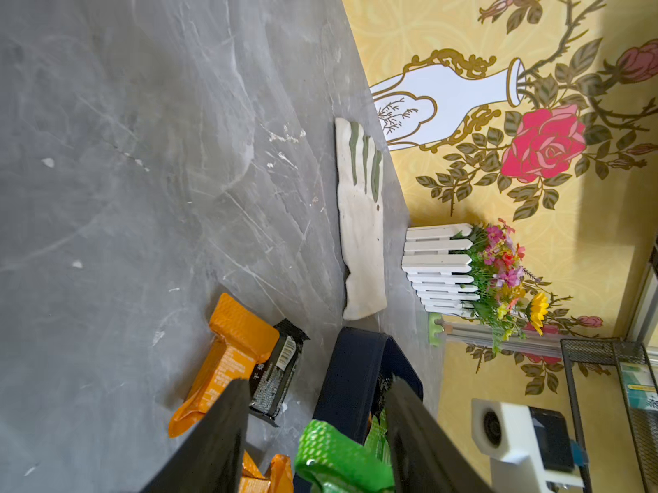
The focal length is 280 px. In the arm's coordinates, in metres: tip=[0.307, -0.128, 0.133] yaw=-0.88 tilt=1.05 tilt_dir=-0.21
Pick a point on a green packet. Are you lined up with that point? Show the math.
Green packet: pixel (334, 452)
Where the gripper would land if lowered straight down: (146, 339)
Gap right in the image: about 0.061 m
Gap up in the image: about -0.056 m
Image right, in the arm's axes = (cos(yaw), sin(yaw)) = (cos(-0.88), sin(-0.88)) = (0.637, -0.771)
Image up, in the arm's axes = (-sin(yaw), cos(yaw)) = (0.771, 0.637)
Move = gap right * image right + gap up * image up = 0.061 * (0.637, -0.771) + (-0.056) * (0.771, 0.637) = (-0.004, -0.083) m
Goal = tip + move = (0.307, -0.128) + (-0.004, -0.083) = (0.303, -0.211) m
Length of the move = sqrt((-0.004)^2 + (-0.083)^2) = 0.083 m
Lined up (within 0.02 m)? 0.083 >= 0.02, so no
